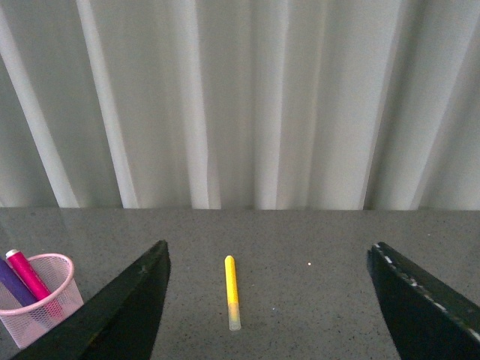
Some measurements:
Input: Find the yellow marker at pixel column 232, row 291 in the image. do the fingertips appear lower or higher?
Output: higher
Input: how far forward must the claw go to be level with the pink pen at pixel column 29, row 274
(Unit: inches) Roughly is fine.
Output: approx. 7 in
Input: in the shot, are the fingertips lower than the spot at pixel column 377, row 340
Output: no
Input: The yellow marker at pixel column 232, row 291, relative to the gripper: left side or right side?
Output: left
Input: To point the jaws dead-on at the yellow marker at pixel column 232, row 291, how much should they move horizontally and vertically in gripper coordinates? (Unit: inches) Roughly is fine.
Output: 1 in left, then 11 in down
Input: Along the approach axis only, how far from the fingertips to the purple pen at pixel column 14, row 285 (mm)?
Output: approx. 159 mm
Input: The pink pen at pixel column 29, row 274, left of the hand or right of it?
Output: left
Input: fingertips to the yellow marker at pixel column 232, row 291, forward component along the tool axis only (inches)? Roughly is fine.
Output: approx. 9 in
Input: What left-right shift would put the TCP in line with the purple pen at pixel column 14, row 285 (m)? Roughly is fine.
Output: 0.27 m left
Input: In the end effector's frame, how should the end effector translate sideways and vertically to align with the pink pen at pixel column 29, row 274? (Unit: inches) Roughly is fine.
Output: 10 in left, then 8 in down
